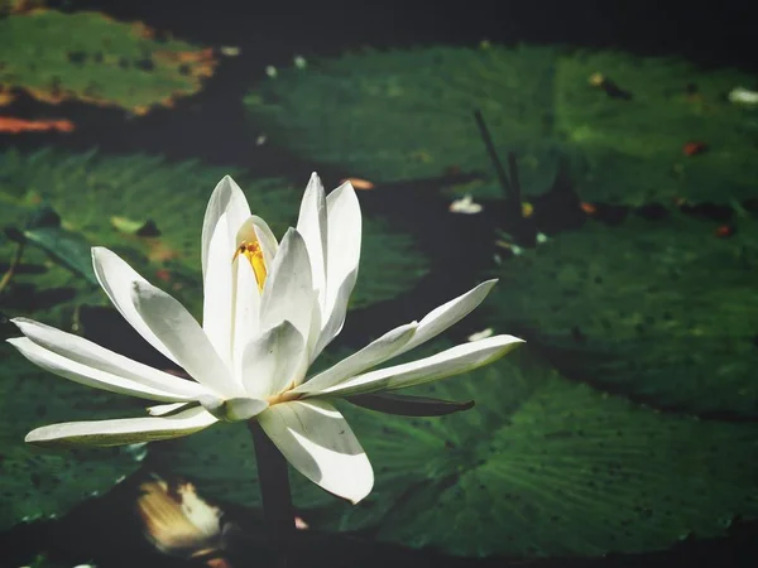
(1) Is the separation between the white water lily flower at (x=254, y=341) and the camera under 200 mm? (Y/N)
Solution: N.
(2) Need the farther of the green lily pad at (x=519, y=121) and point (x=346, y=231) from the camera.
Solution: The green lily pad at (x=519, y=121).
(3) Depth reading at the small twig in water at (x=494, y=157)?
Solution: About 612 mm.
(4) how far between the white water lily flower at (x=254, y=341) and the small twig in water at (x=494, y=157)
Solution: About 261 mm.
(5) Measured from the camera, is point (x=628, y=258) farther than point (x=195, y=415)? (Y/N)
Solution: Y.
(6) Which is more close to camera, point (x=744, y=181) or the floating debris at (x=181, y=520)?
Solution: The floating debris at (x=181, y=520).
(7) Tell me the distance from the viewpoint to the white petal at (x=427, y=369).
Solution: About 388 mm.
